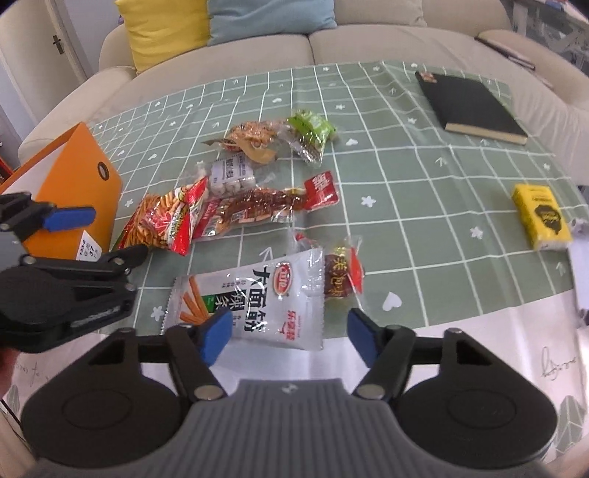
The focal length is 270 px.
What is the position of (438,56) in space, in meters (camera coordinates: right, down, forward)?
(0.343, -0.448, 0.459)

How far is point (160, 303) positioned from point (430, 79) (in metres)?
0.516

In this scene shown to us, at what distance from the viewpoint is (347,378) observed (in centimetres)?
16.3

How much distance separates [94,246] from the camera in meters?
0.236

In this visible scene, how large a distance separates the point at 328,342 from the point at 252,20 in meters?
0.935

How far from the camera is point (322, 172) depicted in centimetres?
25.8

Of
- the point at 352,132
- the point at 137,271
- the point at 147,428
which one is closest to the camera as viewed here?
the point at 147,428

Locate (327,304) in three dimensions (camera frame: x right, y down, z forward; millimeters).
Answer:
(26, 41, 195)

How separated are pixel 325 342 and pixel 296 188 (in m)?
0.149

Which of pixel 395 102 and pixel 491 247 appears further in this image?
pixel 395 102

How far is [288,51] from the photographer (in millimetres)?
563

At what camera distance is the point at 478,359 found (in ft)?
0.214

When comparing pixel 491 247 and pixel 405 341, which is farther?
pixel 491 247

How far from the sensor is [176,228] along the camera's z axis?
0.205 metres

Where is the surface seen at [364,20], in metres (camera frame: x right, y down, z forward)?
(0.249, -0.778, 0.677)

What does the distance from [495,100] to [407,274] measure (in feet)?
1.291

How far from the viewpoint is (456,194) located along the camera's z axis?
0.233 m

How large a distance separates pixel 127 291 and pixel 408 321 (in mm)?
180

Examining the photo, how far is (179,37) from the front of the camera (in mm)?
734

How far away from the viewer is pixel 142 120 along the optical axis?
47.3 centimetres

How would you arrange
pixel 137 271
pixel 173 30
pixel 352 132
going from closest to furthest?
pixel 137 271 < pixel 352 132 < pixel 173 30

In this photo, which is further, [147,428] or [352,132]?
[352,132]

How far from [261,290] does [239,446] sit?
0.431 feet
